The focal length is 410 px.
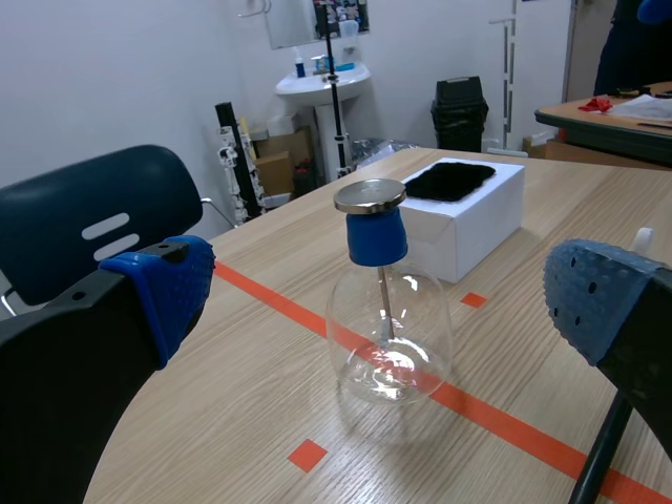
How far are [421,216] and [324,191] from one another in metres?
0.34

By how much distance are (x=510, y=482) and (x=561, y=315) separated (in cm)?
19.3

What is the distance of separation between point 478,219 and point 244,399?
286mm

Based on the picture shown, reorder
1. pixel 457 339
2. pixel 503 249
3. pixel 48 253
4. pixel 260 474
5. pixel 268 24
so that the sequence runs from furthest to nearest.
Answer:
pixel 268 24 → pixel 48 253 → pixel 503 249 → pixel 457 339 → pixel 260 474

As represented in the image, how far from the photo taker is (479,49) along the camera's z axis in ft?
7.85

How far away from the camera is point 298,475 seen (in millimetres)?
270

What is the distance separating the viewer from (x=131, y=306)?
0.08m

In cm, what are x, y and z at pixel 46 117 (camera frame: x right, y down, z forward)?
(-104.2, -50.7, 145.3)

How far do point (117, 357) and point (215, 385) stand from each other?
0.971 ft

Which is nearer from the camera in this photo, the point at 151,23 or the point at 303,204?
the point at 303,204

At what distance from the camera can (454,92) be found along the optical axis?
7.995ft

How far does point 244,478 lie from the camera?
0.27 m

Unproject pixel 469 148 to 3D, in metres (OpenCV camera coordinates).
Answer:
(0.804, -0.686, 2.545)

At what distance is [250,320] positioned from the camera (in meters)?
0.43

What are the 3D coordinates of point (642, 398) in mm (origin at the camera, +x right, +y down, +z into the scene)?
(59, 27, 80)

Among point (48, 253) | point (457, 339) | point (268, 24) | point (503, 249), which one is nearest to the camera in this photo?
point (457, 339)

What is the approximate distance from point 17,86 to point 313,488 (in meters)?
1.70

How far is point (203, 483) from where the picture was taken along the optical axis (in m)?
0.28

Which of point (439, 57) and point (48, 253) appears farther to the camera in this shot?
point (439, 57)

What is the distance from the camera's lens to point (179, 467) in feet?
0.94

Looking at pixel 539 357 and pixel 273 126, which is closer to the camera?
pixel 539 357

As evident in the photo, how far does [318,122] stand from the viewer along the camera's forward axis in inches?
99.13

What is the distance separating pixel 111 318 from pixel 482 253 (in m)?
0.43
